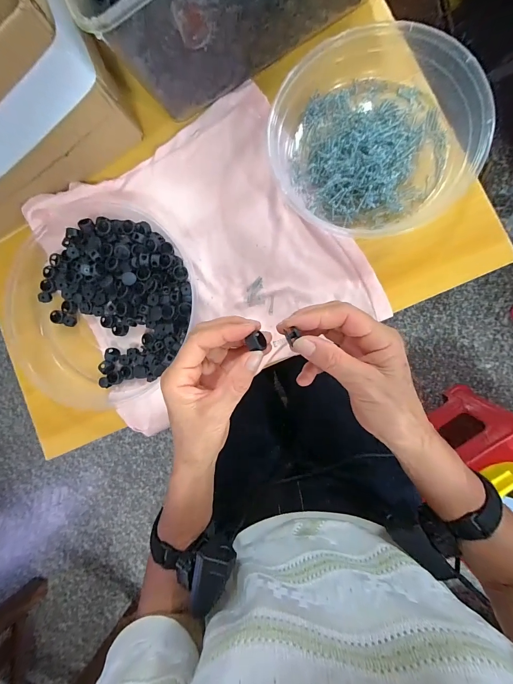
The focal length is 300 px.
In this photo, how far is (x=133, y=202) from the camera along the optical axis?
368 mm

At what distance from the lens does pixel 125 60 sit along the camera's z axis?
0.27 m

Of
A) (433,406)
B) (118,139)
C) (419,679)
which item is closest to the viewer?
(419,679)

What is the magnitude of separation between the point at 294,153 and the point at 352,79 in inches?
3.75

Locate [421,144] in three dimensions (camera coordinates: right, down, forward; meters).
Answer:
(0.174, -0.208, 0.314)

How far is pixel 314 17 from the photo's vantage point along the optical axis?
1.002 feet

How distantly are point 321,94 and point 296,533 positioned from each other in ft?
1.58

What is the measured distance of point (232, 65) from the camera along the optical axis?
1.038ft

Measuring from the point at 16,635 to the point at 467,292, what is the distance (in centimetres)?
166.3

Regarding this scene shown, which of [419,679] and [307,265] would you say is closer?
[419,679]

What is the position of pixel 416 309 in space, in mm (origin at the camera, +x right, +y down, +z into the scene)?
(436, -89, 814)

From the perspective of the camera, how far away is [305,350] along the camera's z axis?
0.732 ft

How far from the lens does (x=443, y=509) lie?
26.5 centimetres

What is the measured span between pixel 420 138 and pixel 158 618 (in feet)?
1.79

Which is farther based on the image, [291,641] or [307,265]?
[307,265]

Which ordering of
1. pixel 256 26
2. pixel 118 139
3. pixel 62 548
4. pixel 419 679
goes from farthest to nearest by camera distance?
pixel 62 548
pixel 118 139
pixel 256 26
pixel 419 679

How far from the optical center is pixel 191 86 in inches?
12.58

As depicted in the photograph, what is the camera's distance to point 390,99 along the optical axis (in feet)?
1.04

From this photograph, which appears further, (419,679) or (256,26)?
(256,26)

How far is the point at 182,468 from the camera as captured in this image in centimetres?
25.5

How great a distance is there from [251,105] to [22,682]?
5.260 feet

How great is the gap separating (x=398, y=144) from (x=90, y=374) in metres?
0.44

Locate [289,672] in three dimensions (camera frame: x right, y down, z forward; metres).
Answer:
(0.021, 0.208, 0.188)
